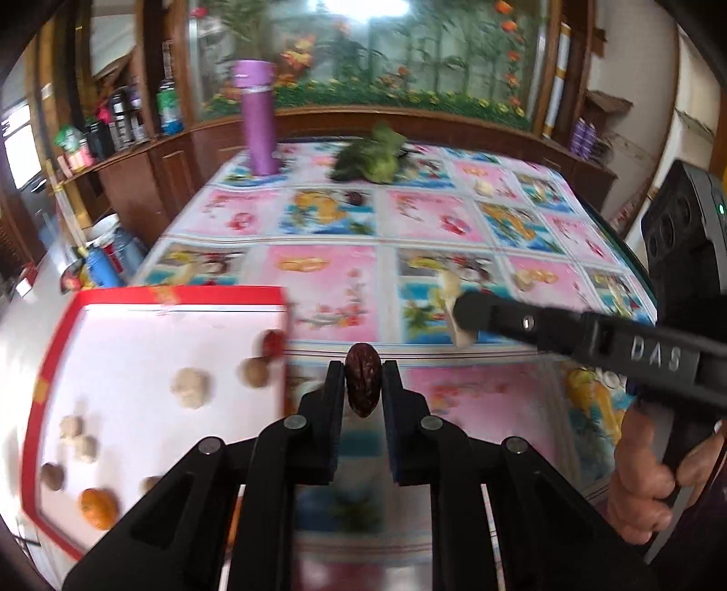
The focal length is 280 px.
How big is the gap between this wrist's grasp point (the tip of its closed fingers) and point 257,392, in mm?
101

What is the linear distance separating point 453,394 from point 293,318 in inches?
5.88

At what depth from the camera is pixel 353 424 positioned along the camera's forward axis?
182mm

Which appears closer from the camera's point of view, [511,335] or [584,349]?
[584,349]

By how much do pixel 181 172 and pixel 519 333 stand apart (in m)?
1.555

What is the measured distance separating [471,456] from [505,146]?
1532 mm

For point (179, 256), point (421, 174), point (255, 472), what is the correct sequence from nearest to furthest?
point (255, 472) → point (179, 256) → point (421, 174)

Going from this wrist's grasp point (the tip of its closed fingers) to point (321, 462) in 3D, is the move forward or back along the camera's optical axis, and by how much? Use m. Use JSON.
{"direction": "back", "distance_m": 0.064}

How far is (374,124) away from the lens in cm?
108.2

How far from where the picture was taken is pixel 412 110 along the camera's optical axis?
105.9 centimetres

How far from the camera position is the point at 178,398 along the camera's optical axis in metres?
0.161

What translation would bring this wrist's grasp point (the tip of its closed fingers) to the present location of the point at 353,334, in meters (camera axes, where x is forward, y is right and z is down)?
(0.105, -0.006, -0.005)

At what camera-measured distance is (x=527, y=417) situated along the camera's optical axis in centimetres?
18.2

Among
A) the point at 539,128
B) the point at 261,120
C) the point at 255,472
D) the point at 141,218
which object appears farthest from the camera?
the point at 141,218

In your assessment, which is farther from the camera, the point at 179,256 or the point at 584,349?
the point at 179,256

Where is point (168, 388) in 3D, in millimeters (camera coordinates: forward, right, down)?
(177, -154, 71)

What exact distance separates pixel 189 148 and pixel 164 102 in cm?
30.5

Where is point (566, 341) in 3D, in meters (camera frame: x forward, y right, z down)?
(0.076, 0.071, 0.014)

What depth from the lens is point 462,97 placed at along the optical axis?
1047 mm

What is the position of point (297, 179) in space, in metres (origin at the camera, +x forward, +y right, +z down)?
(0.437, -0.107, -0.204)

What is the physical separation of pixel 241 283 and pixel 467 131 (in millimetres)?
1306

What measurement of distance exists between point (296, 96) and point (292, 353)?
1.285m

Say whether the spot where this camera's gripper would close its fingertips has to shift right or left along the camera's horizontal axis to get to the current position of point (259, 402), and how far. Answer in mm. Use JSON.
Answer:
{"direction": "left", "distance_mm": 73}

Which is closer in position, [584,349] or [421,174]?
[584,349]

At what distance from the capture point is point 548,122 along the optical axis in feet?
3.650

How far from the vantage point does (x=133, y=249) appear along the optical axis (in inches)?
45.30

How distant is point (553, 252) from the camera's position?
0.336 m
